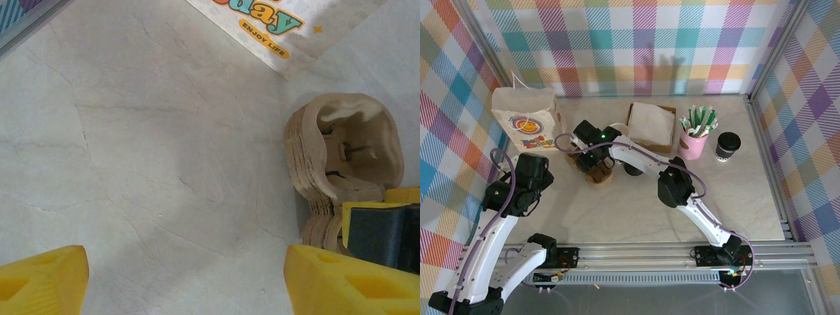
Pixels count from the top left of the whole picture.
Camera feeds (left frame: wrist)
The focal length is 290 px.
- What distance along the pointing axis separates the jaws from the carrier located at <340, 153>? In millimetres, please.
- It's 221 mm.
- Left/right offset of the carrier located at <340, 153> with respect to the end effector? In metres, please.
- Best guess: 0.178 m right.
